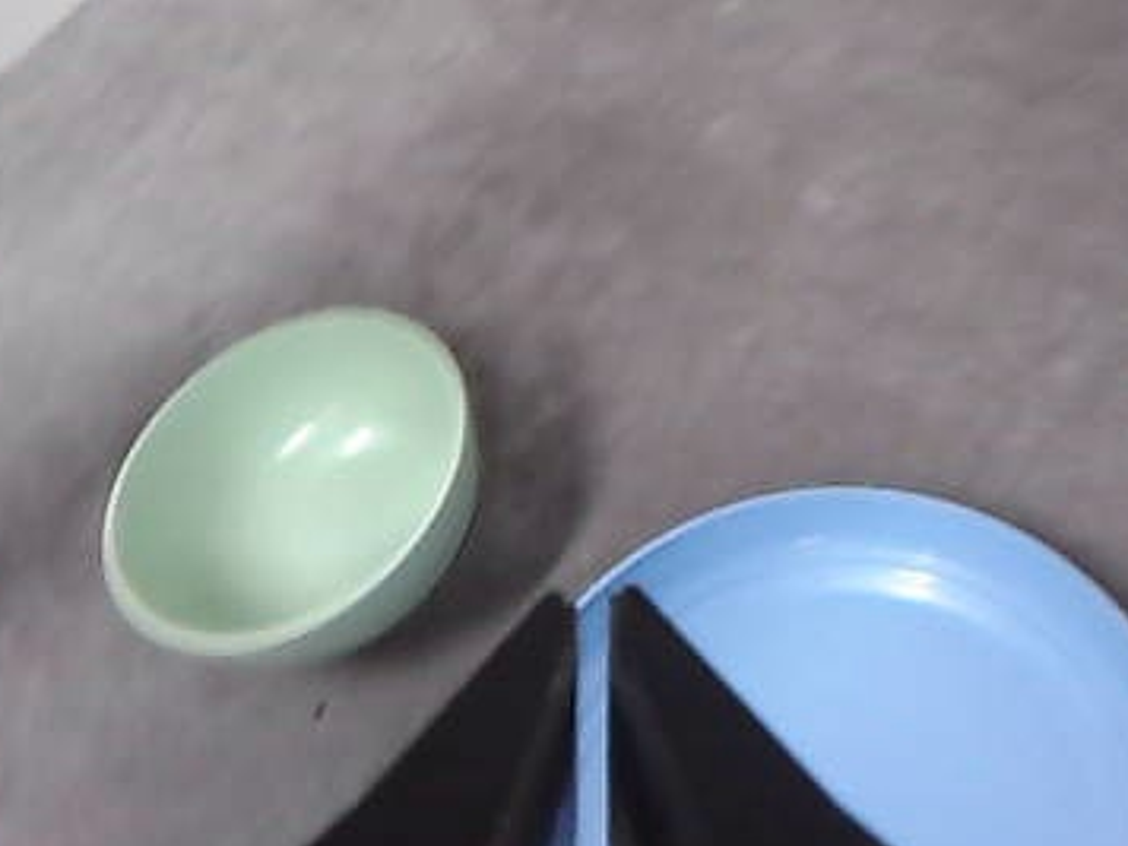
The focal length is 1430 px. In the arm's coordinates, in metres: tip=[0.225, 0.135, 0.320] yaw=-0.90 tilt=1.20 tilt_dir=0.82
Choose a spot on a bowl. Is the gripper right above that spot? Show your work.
Bowl: at (293, 480)
Where the gripper would land: below the picture
Error right in the picture ~ -0.218 m
Error up in the picture ~ 0.272 m
Picture right, in the arm's axes = (cos(yaw), sin(yaw)) = (cos(-0.90), sin(-0.90)) = (0.622, -0.783)
Picture up, in the arm's axes = (-sin(yaw), cos(yaw)) = (0.783, 0.622)
Move = error right * picture right + error up * picture up = -0.218 * (0.622, -0.783) + 0.272 * (0.783, 0.622) = (0.077, 0.340) m
Target = tip + move = (0.225, 0.135) + (0.077, 0.340) = (0.302, 0.475) m
Distance to move = sqrt(0.077**2 + 0.340**2) = 0.349 m
Lined up (within 0.02 m)? 0.349 >= 0.02, so no
